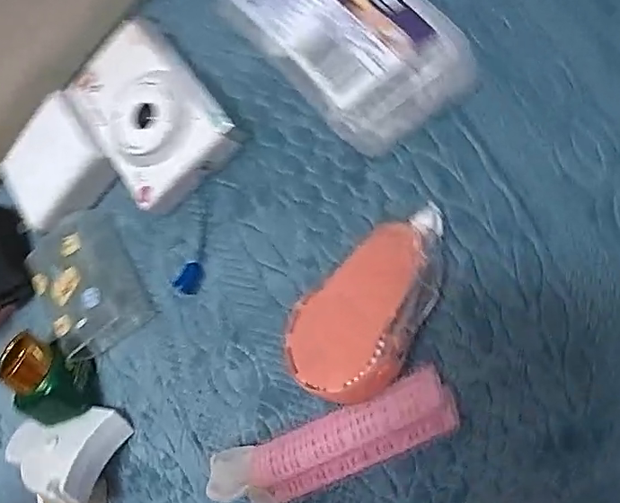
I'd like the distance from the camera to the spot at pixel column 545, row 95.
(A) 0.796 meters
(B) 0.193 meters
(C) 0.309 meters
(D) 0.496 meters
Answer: (B) 0.193 meters
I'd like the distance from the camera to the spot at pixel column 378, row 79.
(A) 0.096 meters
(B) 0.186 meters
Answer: (B) 0.186 meters
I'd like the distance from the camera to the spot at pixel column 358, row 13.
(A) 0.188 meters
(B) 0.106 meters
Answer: (A) 0.188 meters
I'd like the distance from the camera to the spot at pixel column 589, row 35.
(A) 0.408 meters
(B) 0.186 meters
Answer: (B) 0.186 meters
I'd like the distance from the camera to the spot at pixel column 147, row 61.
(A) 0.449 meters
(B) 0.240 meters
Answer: (B) 0.240 meters
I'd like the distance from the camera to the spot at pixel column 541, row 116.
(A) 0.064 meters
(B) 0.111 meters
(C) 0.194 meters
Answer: (C) 0.194 meters
